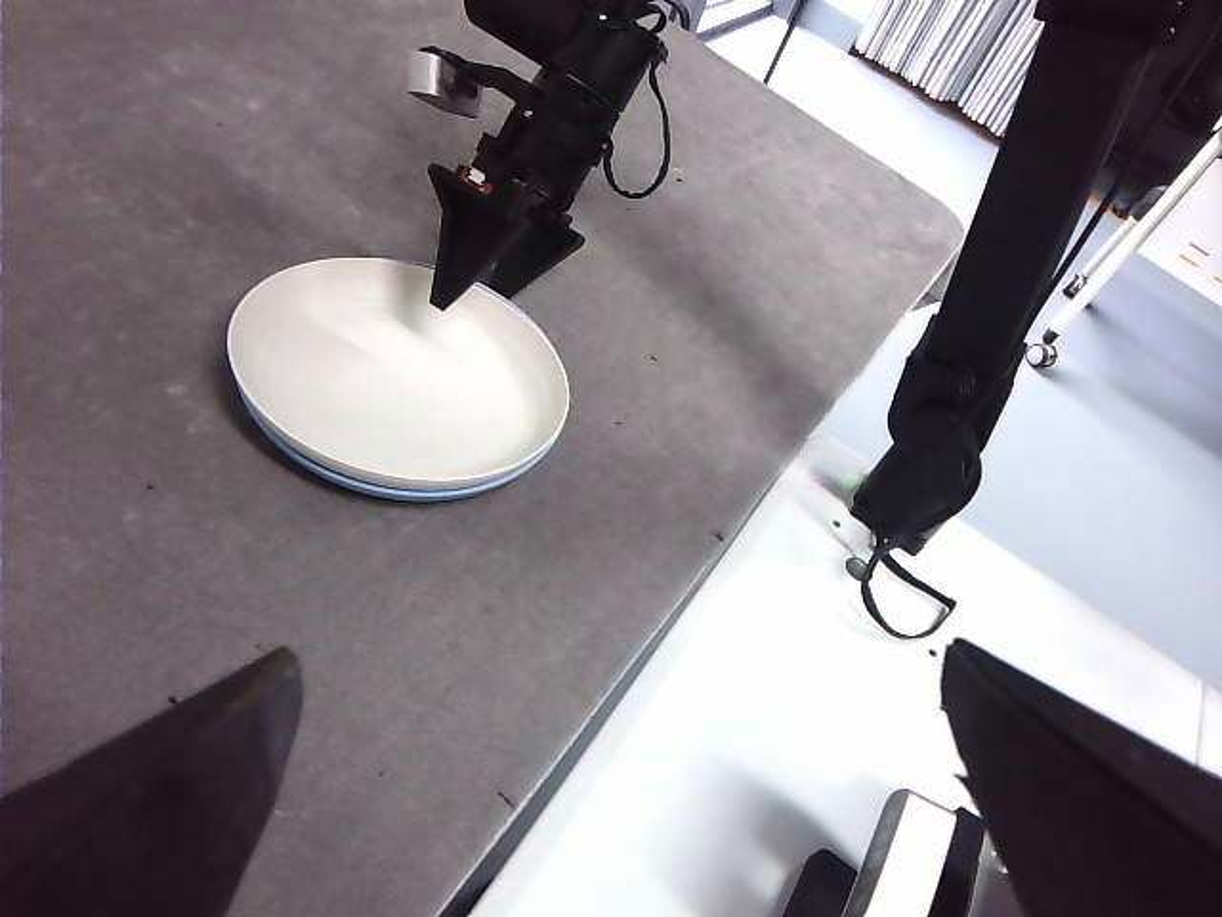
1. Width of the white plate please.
approx. 20.0 centimetres
